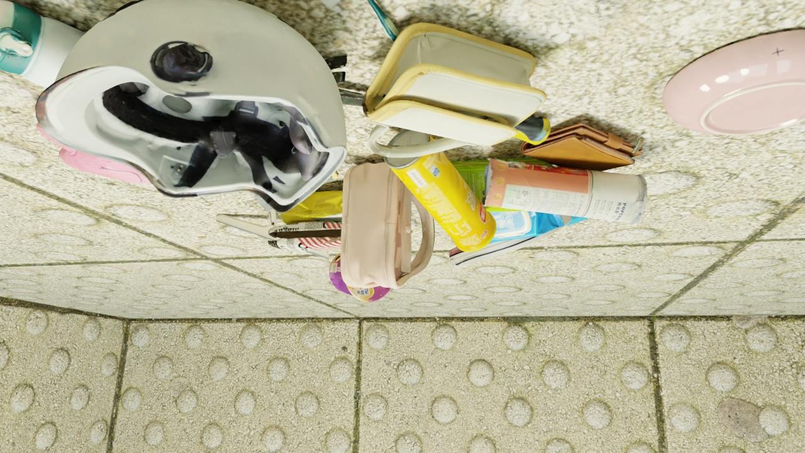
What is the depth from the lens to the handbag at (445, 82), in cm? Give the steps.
Edges: (364, 95), (545, 95)
Physical size parallel to the image plane ≈ 19.2 cm
Size in pixels = 545 - 364 = 181 px
Focal length ≈ 580 px
Depth = focal length · physical size / size in pixels = 580 · 19.2 / 181 = 61.5 cm
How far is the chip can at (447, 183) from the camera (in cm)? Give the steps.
Edges: (395, 135), (488, 244)
Physical size parallel to the image plane ≈ 20.2 cm
Size in pixels = √((488 - 395)² + (244 - 135)²) = 143 px
Depth = focal length · physical size / size in pixels = 580 · 20.2 / 143 = 81.9 cm
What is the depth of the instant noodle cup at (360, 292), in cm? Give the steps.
Edges: (331, 261), (384, 296)
Physical size parallel to the image plane ≈ 12.4 cm
Size in pixels = √((384 - 331)² + (296 - 261)²) = 64 px
Depth = focal length · physical size / size in pixels = 580 · 12.4 / 64 = 112.4 cm
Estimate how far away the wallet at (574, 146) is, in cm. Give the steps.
Edges: (522, 144), (634, 160)
Physical size parallel to the image plane ≈ 15.3 cm
Size in pixels = √((634 - 522)² + (160 - 144)²) = 113 px
Depth = focal length · physical size / size in pixels = 580 · 15.3 / 113 = 78.5 cm
